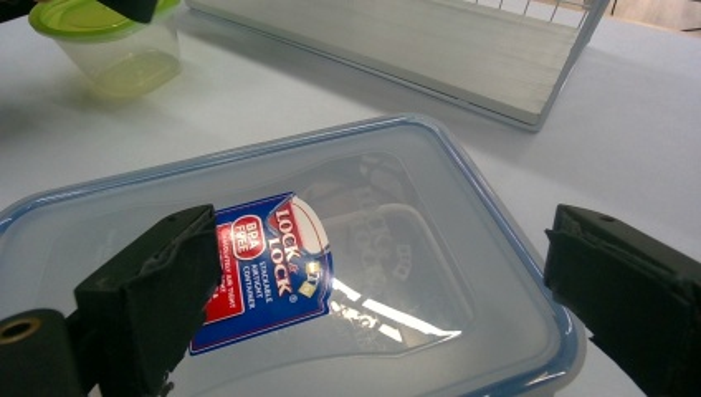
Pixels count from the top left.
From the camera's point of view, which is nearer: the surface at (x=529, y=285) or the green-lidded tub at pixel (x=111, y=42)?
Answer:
The surface at (x=529, y=285).
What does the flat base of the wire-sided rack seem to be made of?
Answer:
It looks like pale or whitewashed wood.
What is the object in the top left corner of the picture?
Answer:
It is a small clear plastic tub with a green lid.
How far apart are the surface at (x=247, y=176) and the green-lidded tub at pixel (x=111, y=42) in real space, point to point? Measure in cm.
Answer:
About 15.3 cm.
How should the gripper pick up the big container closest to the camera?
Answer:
Hold it firmly by its opposite sides and keep it level, rather than pulling on the lid.
